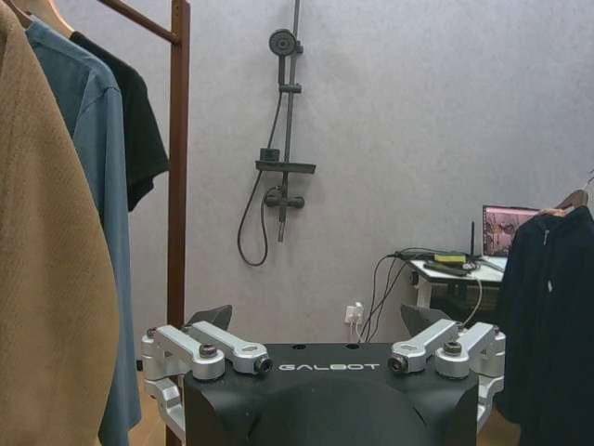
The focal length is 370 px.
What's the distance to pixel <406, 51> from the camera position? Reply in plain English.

In camera coordinates, pixel <406, 51> has a depth of 1.75m.

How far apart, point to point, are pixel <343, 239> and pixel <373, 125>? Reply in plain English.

A string stretched from pixel <343, 239> to pixel <373, 125> would measure 0.58m.

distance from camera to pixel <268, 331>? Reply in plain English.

Along the camera's viewing axis, pixel <268, 331> is 1.93m out.

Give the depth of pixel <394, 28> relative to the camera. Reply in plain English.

Measured from the camera, pixel <394, 28> is 1.74m away.

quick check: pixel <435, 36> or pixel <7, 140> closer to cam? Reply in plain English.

Between pixel <435, 36> and pixel <7, 140>, the one that comes first in depth is pixel <7, 140>.

